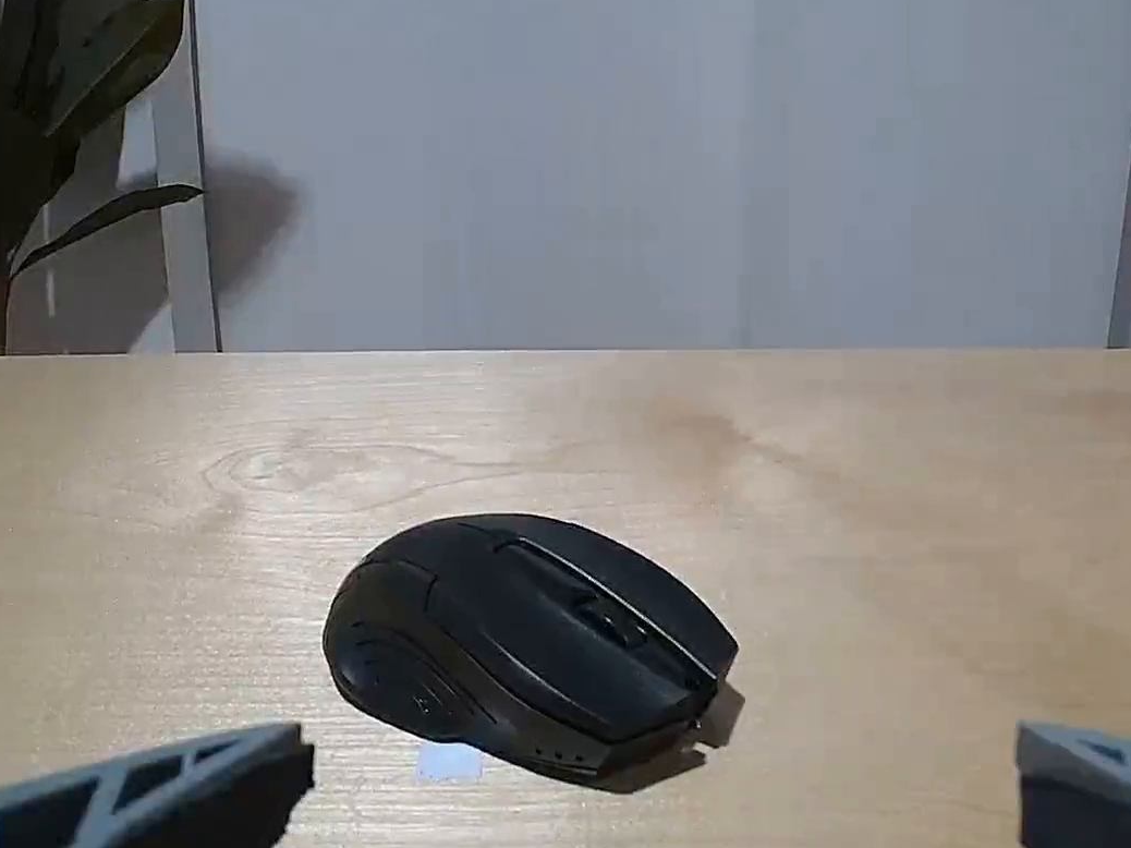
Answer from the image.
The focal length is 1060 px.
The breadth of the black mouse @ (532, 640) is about 0.062 m.
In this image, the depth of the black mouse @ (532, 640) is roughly 0.237 m.
